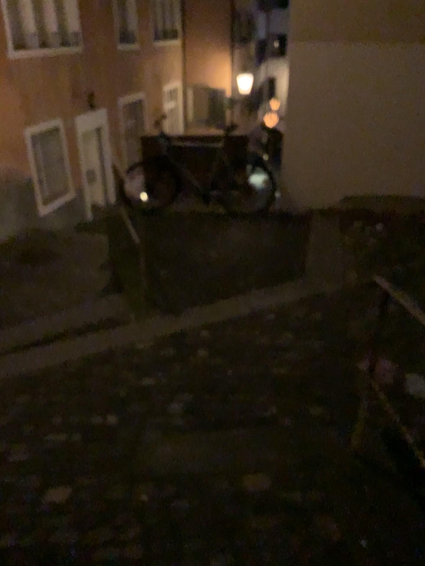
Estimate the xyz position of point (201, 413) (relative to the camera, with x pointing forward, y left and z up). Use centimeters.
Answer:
(240, 5, -69)

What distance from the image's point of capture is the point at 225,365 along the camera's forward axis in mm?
2883

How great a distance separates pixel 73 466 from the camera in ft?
6.64

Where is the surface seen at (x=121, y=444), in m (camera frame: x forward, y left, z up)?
(2.16, 0.41, -0.76)

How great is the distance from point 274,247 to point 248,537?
3.49 metres

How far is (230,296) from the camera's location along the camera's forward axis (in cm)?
384

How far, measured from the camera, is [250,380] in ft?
8.91

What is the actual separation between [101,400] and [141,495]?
32.4 inches

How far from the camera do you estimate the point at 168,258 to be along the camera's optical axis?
4695mm

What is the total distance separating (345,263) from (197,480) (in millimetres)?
2807

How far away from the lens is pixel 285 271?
421 cm

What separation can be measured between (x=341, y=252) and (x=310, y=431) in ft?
8.45

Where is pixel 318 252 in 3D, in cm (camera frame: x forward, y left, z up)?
(449, -101, 23)

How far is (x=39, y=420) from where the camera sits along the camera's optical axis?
239 centimetres

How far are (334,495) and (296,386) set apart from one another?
912mm

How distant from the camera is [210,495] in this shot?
1.79 meters

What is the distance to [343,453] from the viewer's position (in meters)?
1.99

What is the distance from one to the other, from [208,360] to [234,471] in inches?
41.6
